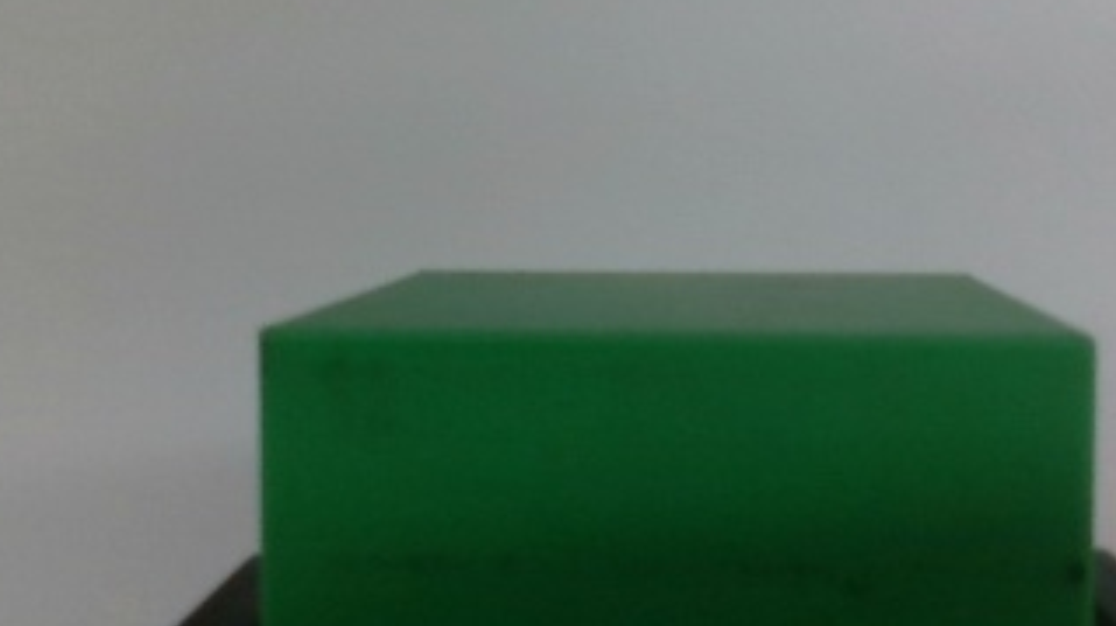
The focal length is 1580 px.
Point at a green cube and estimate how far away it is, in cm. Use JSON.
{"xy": [676, 508], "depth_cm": 9.6}
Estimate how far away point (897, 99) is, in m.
0.23
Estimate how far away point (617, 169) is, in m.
0.24
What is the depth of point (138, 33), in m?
0.24
